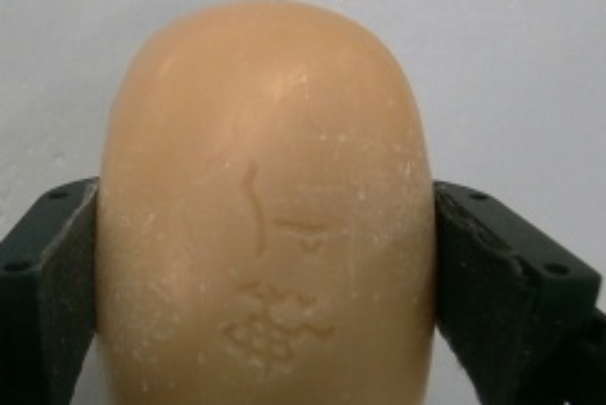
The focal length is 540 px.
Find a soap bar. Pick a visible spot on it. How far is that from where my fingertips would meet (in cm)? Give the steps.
Where the fingertips would meet: pixel (252, 208), depth ~ 10.8 cm
Soap bar: pixel (266, 200), depth ~ 7.6 cm
Forward = object depth - fingertip depth = 7.6 - 10.8 = -3.2 cm
Right of the fingertips ~ 0.1 cm
Down from the fingertips ~ 0.0 cm
Total distance = sqrt(forward**2 + right**2 + down**2) = sqrt((-3.2)**2 + 0.1**2 + 0.0**2) = 3.2 cm
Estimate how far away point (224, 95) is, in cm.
7.7
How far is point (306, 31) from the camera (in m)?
0.083
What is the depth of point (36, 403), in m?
0.075
